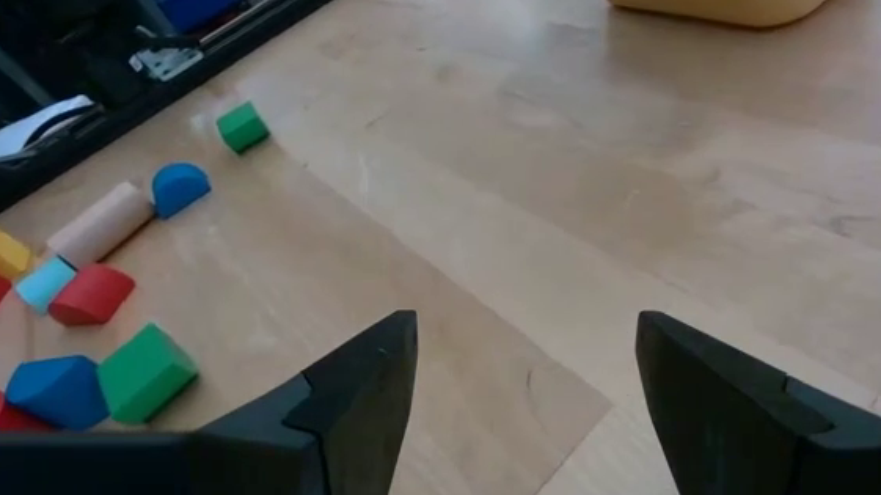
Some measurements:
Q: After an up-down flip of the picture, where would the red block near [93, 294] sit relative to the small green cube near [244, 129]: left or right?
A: left
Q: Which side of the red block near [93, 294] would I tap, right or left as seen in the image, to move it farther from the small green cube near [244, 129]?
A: right
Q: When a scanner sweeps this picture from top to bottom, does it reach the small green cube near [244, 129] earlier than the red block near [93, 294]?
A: yes
